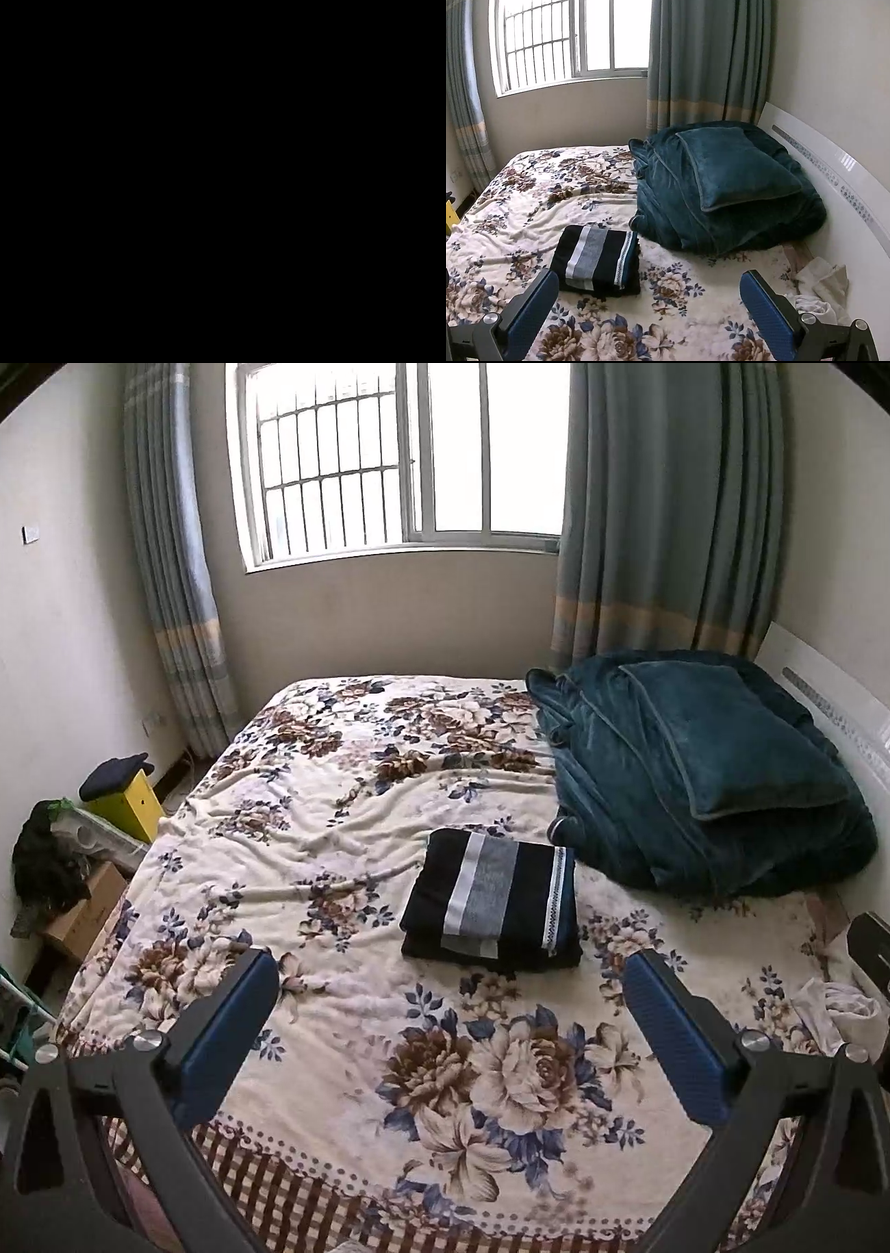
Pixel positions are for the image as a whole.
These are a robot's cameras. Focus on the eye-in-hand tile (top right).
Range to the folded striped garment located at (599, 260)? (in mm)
638 millimeters
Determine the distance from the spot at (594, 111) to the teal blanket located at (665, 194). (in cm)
104.8 centimeters
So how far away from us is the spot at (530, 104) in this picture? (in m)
1.447 meters
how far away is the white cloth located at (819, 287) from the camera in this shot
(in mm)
556 millimeters
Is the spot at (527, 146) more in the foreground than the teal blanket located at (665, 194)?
no
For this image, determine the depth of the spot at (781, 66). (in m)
1.196 meters
